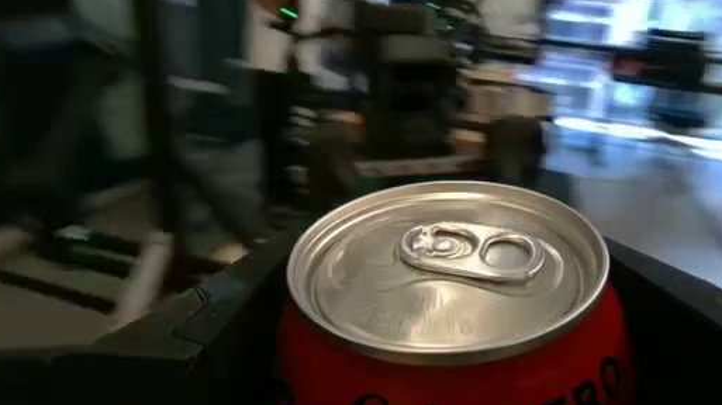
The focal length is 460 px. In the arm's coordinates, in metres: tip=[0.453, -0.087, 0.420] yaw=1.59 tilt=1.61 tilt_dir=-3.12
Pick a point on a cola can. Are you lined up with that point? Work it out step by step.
Cola can: at (453, 331)
Going straight down, the gripper lands at: (452, 254)
Error right in the image ≈ -0.005 m
Error up in the image ≈ -0.040 m
Image right, in the arm's axes = (cos(yaw), sin(yaw)) = (cos(1.59), sin(1.59)) = (-0.019, 1.000)
Image up, in the arm's axes = (-sin(yaw), cos(yaw)) = (-1.000, -0.019)
Move = error right * image right + error up * image up = -0.005 * (-0.019, 1.000) + (-0.040) * (-1.000, -0.019) = (0.040, -0.004) m
New position = tip + move = (0.453, -0.087) + (0.040, -0.004) = (0.493, -0.091) m
Distance to move = sqrt(0.040^2 + (-0.004)^2) = 0.040 m
Lined up (within 0.02 m)? 0.040 >= 0.02, so no
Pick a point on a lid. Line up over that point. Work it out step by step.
Lid: at (446, 273)
Going straight down, the gripper lands at: (452, 254)
Error right in the image ≈ -0.006 m
Error up in the image ≈ -0.028 m
Image right, in the arm's axes = (cos(yaw), sin(yaw)) = (cos(1.59), sin(1.59)) = (-0.019, 1.000)
Image up, in the arm's axes = (-sin(yaw), cos(yaw)) = (-1.000, -0.019)
Move = error right * image right + error up * image up = -0.006 * (-0.019, 1.000) + (-0.028) * (-1.000, -0.019) = (0.028, -0.005) m
New position = tip + move = (0.453, -0.087) + (0.028, -0.005) = (0.481, -0.092) m
Distance to move = sqrt(0.028^2 + (-0.005)^2) = 0.028 m
Already lined up (within 0.02 m)? 0.028 >= 0.02, so no
